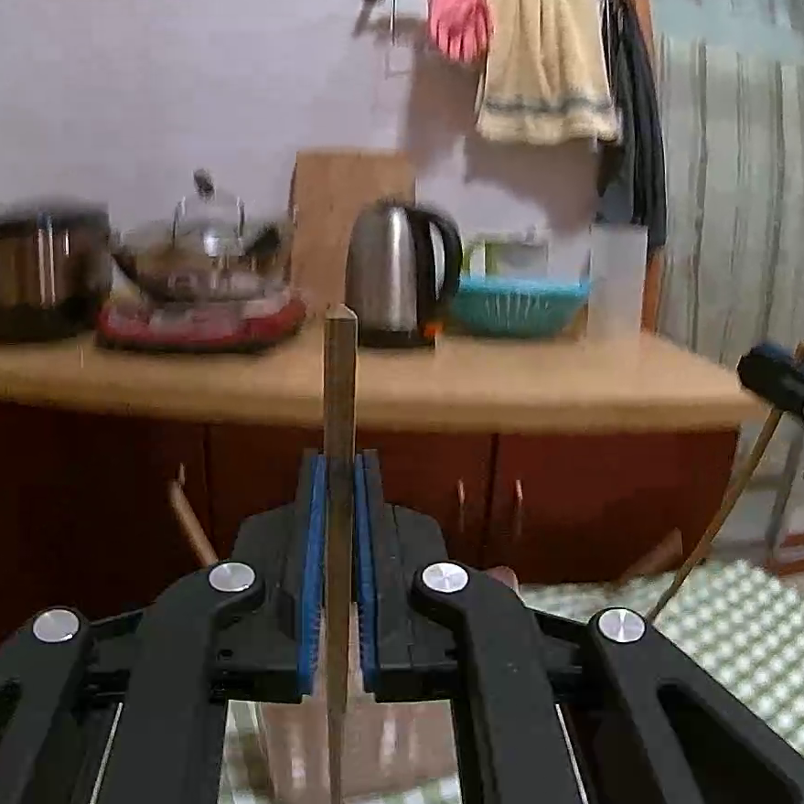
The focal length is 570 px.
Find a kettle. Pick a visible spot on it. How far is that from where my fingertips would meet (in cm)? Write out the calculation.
Where the fingertips would meet: pixel (340, 476), depth ≈ 13.1 cm
Kettle: pixel (393, 289), depth ≈ 85.3 cm
Forward = object depth - fingertip depth = 85.3 - 13.1 = 72.2 cm
Right of the fingertips ≈ 8.0 cm
Down from the fingertips ≈ -9.6 cm
Straight-line distance = sqrt(forward^2 + right^2 + down^2) = sqrt(72.2^2 + 8.0^2 + (-9.6)^2) = 73.3 cm
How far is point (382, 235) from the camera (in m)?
0.855
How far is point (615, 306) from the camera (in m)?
0.948
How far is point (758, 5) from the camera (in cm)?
119.9
